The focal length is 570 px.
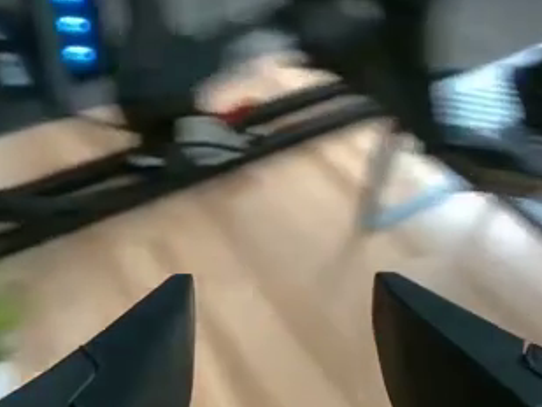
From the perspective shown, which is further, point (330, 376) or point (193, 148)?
point (193, 148)

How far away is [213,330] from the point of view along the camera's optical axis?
49.3 cm

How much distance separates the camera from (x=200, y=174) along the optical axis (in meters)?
0.62

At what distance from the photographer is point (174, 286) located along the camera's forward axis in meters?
0.10

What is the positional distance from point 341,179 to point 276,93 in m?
0.17

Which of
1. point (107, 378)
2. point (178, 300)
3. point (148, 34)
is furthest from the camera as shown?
point (148, 34)

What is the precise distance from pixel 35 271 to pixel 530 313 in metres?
0.46

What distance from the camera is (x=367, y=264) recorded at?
55.6 centimetres

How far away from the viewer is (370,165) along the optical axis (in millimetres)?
663

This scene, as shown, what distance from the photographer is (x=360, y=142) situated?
0.69 m

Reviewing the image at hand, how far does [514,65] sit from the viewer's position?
0.48 m

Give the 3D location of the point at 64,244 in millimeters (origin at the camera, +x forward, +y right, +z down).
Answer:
(552, -204, 41)

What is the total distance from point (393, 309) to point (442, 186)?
22.51 inches

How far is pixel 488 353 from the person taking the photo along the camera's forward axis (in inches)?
2.94

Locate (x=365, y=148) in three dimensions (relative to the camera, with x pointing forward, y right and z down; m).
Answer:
(0.684, 0.111, -0.066)

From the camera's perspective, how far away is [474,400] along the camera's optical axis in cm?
7.3

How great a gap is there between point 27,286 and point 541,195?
43.4cm

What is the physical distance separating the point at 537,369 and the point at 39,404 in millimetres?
58

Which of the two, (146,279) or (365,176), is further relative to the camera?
(365,176)

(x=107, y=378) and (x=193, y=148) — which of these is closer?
(x=107, y=378)

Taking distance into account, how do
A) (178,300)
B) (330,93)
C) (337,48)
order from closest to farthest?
(178,300)
(337,48)
(330,93)

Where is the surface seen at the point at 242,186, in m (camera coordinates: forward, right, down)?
(0.625, -0.032, -0.018)

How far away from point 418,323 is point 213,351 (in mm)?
410
